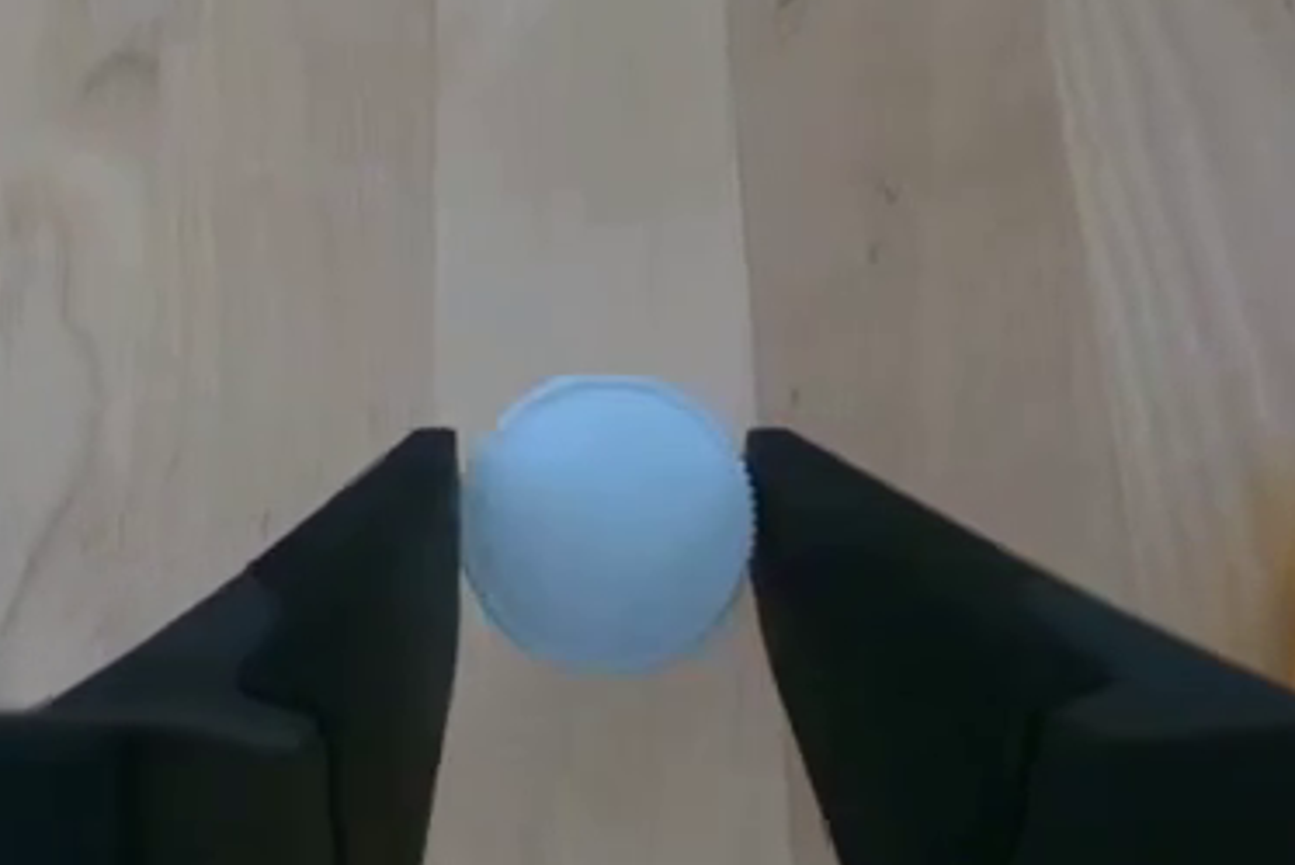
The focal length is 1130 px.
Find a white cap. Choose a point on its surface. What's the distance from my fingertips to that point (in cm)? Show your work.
Where the fingertips would meet: at (609, 485), depth ~ 11.0 cm
White cap: at (605, 519), depth ~ 9.9 cm
Ahead = object depth - fingertip depth = 9.9 - 11.0 = -1.1 cm
Right of the fingertips ~ -0.1 cm
Down from the fingertips ~ 0.1 cm
Distance = sqrt(ahead**2 + right**2 + down**2) = sqrt((-1.1)**2 + (-0.1)**2 + 0.1**2) = 1.1 cm
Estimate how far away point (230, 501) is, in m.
0.165
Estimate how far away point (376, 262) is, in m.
0.173
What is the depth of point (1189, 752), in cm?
4.7
